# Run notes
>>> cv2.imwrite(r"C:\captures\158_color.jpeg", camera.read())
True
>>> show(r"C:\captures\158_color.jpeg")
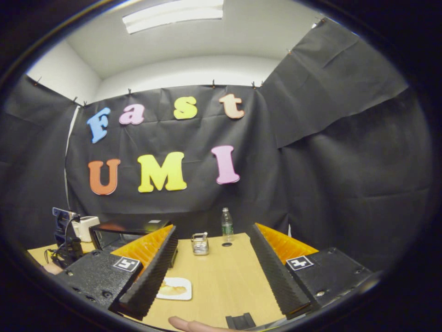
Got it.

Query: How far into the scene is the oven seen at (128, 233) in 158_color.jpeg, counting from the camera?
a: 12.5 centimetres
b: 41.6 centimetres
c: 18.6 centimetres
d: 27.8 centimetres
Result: b
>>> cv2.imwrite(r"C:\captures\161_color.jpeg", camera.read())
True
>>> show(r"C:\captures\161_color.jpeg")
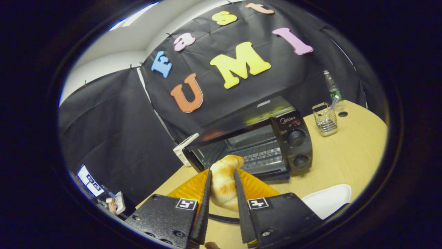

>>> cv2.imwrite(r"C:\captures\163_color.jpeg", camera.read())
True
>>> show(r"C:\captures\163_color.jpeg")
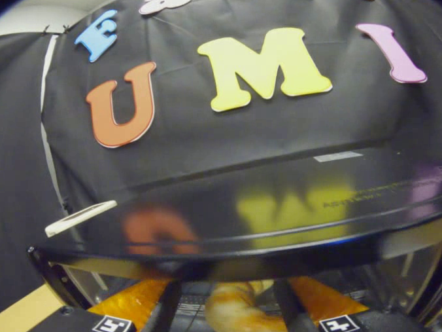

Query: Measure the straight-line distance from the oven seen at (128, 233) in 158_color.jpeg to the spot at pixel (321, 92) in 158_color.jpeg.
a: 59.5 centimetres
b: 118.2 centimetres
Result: b
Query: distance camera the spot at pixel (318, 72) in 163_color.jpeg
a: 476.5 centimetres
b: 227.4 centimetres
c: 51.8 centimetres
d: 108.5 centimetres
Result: c
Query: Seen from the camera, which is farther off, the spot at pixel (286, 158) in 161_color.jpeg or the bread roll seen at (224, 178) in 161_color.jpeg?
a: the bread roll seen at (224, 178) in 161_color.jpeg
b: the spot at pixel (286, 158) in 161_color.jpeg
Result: b
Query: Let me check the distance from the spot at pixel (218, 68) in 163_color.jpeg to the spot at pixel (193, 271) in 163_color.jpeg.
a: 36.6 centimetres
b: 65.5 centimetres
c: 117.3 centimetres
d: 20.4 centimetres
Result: b
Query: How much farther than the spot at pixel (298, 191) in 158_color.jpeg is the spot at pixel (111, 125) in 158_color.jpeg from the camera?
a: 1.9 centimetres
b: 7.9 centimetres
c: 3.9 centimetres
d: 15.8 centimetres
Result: d
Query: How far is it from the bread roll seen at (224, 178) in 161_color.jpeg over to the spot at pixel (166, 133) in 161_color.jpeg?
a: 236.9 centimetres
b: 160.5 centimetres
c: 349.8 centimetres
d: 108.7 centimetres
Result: d
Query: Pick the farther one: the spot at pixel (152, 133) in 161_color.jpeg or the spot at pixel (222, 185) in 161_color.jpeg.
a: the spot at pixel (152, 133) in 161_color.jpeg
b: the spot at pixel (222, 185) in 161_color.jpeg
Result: a
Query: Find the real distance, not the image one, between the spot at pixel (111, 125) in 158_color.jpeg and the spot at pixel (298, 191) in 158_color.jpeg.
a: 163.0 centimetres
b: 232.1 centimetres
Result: a
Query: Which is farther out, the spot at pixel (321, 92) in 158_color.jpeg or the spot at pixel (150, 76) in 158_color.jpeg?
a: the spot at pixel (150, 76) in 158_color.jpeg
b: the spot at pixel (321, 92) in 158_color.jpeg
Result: a
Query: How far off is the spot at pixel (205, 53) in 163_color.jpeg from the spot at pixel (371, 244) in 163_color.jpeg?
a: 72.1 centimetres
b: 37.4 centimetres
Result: a
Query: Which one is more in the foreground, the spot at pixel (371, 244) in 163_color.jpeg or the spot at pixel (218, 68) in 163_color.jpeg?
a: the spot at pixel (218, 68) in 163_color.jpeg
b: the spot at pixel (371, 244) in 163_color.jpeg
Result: b
